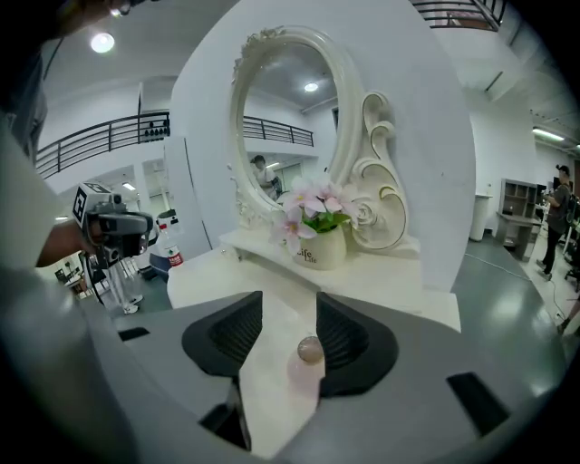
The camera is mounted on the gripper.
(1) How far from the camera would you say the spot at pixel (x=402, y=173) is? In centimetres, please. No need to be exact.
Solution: 20 centimetres.
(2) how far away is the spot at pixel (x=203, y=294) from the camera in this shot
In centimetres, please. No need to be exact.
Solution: 37 centimetres.
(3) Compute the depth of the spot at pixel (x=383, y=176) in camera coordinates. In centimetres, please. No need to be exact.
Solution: 22 centimetres.
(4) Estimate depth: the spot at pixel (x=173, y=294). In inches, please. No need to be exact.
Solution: 15 inches.
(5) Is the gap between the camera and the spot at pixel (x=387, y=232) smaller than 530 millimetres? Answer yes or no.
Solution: Yes.
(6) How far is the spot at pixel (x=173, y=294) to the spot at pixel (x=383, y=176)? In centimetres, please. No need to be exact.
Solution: 69 centimetres.
